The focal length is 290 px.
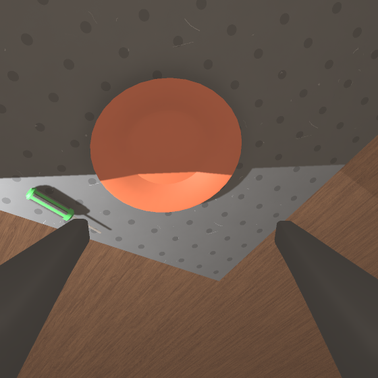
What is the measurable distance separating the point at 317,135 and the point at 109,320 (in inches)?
86.45

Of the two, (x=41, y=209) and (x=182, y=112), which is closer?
(x=182, y=112)

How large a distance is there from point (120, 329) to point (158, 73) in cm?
235.0

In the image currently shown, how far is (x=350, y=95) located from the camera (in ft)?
1.244

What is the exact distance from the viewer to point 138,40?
11.83 inches

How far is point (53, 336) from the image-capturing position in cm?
216.4

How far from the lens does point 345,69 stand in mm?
357

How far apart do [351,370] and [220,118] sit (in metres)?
0.313

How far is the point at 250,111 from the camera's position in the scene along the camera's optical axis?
0.369m

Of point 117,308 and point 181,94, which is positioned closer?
point 181,94

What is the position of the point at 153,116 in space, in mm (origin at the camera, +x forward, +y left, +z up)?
(349, 43, 88)

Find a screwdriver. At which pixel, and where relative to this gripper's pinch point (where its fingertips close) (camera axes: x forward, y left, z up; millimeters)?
[52, 205], offset (256, 182, -3)

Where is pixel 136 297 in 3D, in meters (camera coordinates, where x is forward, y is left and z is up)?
(2.039, 0.379, -0.775)

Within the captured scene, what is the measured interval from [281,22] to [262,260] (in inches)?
74.31

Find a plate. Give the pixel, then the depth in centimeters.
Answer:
[165,145], 37.4 centimeters

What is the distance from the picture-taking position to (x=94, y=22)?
28.5cm

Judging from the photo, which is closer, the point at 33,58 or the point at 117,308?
the point at 33,58

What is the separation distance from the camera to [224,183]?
1.346ft

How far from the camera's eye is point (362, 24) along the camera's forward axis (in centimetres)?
32.8
